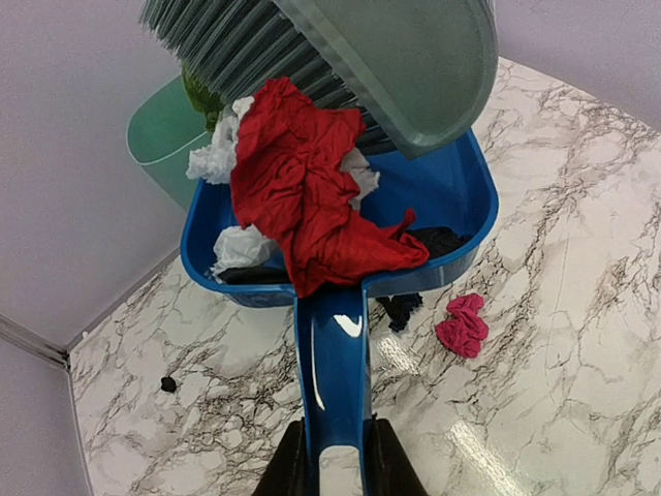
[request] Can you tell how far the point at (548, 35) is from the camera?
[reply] The distance between the lens and the point at (548, 35) is 53.3cm.
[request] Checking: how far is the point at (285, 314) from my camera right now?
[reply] The range from the camera to the point at (285, 314) is 44.3cm.
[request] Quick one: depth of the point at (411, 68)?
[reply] The camera sees the point at (411, 68) at a depth of 9.6cm.
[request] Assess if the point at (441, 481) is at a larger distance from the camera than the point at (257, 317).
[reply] No.
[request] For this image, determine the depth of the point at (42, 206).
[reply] Looking through the camera, the point at (42, 206) is about 40.9cm away.
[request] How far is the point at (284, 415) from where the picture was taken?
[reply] The depth at the point at (284, 415) is 36.8cm.
